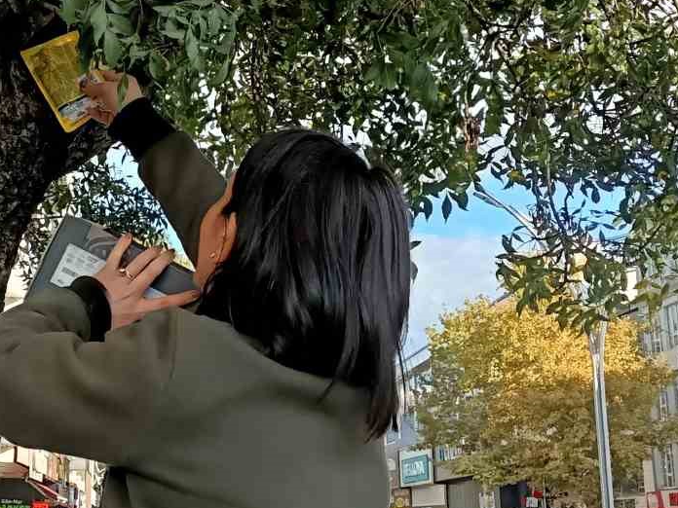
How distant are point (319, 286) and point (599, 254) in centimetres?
497

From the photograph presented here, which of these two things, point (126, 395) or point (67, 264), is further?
point (67, 264)

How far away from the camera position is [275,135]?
203 cm

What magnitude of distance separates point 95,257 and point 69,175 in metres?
5.14

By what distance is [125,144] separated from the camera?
3.07 m

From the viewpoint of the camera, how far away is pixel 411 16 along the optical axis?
4.74m

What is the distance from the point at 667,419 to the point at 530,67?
42.3 m

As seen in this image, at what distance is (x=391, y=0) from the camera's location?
15.6ft

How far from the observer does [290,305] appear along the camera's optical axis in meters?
1.86

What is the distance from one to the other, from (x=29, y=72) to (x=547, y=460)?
42293 millimetres

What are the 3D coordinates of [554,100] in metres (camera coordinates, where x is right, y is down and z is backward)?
(1.06, -0.76, -6.43)

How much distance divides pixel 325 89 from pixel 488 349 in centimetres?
3856

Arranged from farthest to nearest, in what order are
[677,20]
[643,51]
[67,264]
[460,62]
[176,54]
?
[677,20]
[643,51]
[460,62]
[176,54]
[67,264]

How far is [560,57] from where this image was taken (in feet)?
20.7

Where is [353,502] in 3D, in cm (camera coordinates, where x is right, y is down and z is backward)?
(2, 37, -194)

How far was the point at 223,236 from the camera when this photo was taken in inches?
79.8

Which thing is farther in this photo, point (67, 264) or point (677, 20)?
point (677, 20)

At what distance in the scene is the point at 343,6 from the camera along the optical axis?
4448 mm

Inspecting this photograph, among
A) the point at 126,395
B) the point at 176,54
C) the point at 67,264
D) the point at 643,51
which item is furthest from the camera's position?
the point at 643,51

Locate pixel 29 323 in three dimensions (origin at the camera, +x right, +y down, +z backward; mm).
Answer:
(-459, 104, -1888)

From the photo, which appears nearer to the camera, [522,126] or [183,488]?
[183,488]

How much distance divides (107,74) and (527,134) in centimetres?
290

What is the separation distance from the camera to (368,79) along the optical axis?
426 cm
